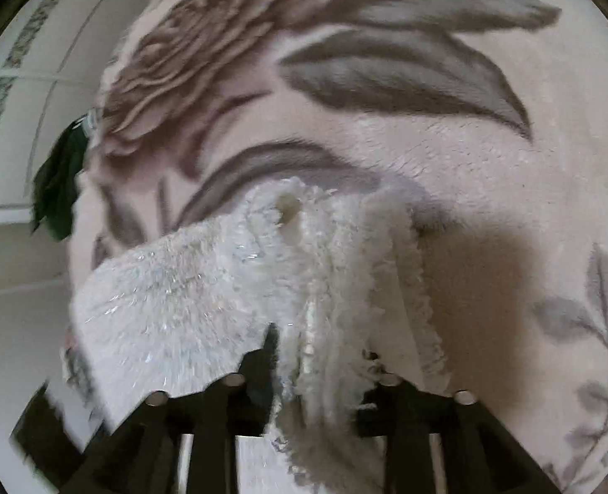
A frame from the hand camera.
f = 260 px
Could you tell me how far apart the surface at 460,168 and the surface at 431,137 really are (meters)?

0.023 meters.

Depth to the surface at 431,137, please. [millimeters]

118 millimeters.

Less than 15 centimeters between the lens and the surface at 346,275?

Yes.

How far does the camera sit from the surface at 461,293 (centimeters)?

11.3 centimeters.

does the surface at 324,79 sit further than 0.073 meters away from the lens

Yes.

